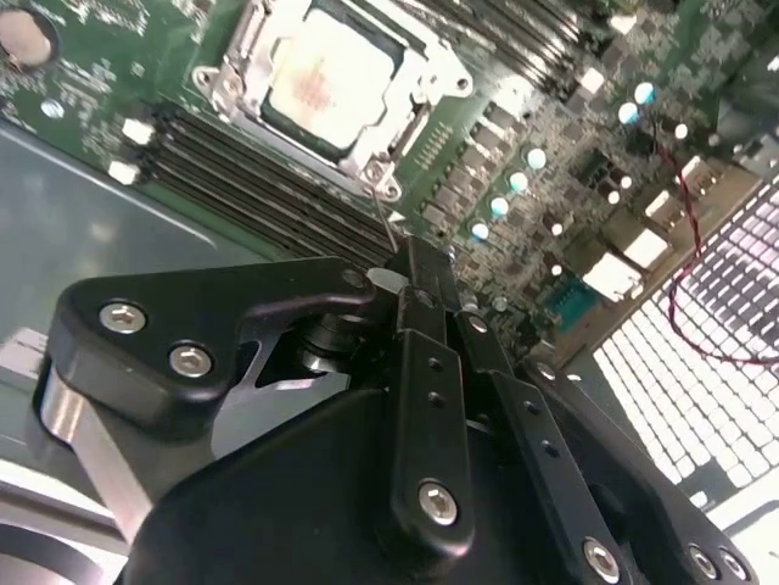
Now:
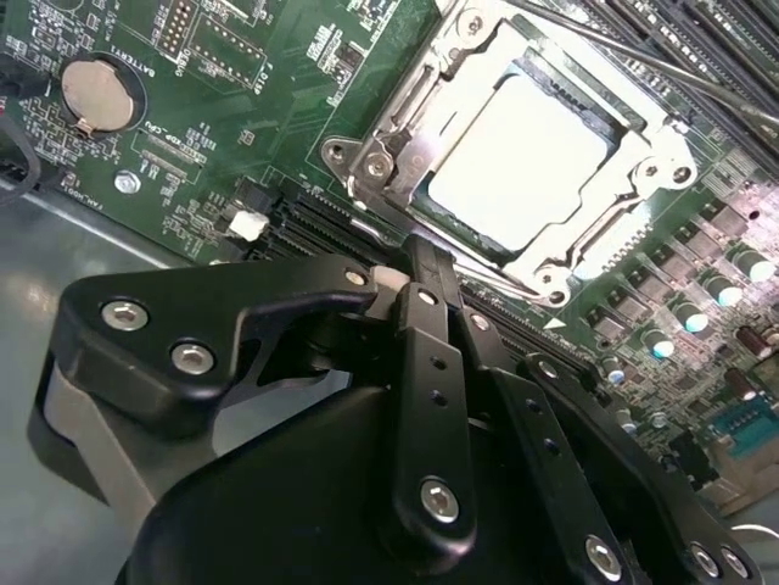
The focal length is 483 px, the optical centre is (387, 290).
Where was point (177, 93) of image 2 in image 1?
[82, 36]
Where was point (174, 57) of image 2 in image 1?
[77, 9]
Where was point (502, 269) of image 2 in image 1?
[339, 168]
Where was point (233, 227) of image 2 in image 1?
[126, 132]
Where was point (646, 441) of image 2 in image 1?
[497, 327]
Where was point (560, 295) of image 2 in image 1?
[394, 190]
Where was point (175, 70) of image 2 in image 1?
[80, 18]
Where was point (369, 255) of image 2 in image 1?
[240, 162]
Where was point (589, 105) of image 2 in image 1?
[376, 30]
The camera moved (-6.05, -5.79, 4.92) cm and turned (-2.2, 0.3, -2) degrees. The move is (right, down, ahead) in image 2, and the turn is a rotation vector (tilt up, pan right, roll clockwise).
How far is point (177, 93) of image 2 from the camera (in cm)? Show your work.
Same point in image 1: (82, 36)
Lens distortion: small
With the camera's turn undone = (82, 36) rotated by (2.2, -0.3, 2) degrees = (81, 0)
Disparity in x = 81 - 177 = -96 px
Pixels from centre = 81 - 387 = -306 px
Depth = (focal length * move right - pixels from centre * move ahead) / disparity = (483 * (-6.05) - (-306) * 4.92) / (-96) = (-2922.15 - (-1505.52)) / (-96) = -1416.63 / (-96) = 14.8 cm
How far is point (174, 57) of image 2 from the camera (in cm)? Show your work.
Same point in image 1: (77, 9)
Lens distortion: small
With the camera's turn undone = (77, 9) rotated by (2.2, -0.3, 2) degrees = (76, -29)
Disparity in x = 76 - 174 = -98 px
Pixels from centre = 76 - 387 = -311 px
Depth = (focal length * move right - pixels from centre * move ahead) / disparity = (483 * (-6.05) - (-311) * 4.92) / (-98) = (-2922.15 - (-1530.12)) / (-98) = -1392.03 / (-98) = 14.2 cm
